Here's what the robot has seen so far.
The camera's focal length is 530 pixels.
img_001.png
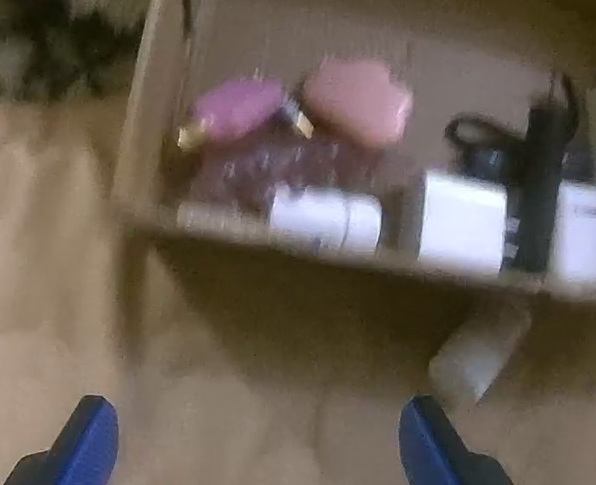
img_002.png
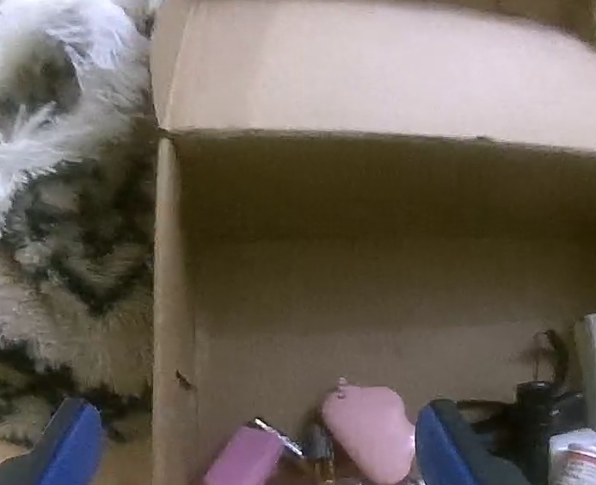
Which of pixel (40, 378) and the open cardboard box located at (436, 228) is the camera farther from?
The open cardboard box located at (436, 228), it's more distant.
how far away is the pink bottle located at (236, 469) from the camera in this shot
Around 0.218 m.
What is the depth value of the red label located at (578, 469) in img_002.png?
Maybe 0.221 m.
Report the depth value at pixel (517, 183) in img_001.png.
It's about 0.246 m away.
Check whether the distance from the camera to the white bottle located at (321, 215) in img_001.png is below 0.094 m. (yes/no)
no
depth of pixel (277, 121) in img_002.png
It's about 0.195 m away.
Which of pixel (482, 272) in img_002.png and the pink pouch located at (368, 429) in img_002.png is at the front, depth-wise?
The pink pouch located at (368, 429) in img_002.png is nearer the lens.
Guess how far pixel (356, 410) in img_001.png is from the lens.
0.200 m from the camera.
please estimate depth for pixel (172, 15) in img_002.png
Somewhere near 0.224 m.
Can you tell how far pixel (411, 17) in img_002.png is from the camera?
Somewhere near 0.295 m.
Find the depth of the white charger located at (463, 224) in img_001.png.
Maybe 0.222 m.
